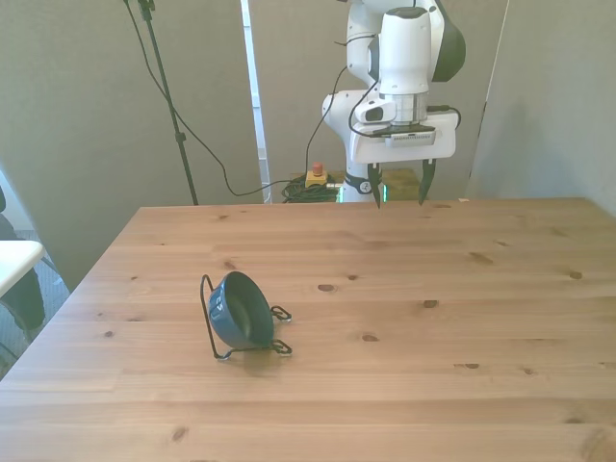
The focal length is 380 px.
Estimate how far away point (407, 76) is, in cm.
63.0
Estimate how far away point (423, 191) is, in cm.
75.5
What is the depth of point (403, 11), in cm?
60.7
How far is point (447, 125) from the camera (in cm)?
68.9
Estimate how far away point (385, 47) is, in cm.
62.8
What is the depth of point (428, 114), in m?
0.694
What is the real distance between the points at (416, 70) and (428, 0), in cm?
23.7
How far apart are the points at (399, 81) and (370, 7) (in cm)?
30.8
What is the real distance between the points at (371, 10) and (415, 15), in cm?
28.7
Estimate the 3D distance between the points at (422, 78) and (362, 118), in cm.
11.7
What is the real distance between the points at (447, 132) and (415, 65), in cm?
14.1
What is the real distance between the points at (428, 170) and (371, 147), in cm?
12.6
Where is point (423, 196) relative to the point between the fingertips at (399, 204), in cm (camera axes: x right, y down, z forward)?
4.4, -1.4, -1.9
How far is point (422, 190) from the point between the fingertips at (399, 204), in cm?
5.3
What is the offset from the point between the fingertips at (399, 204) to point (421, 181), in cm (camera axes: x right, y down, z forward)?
3.6, -4.4, -2.6
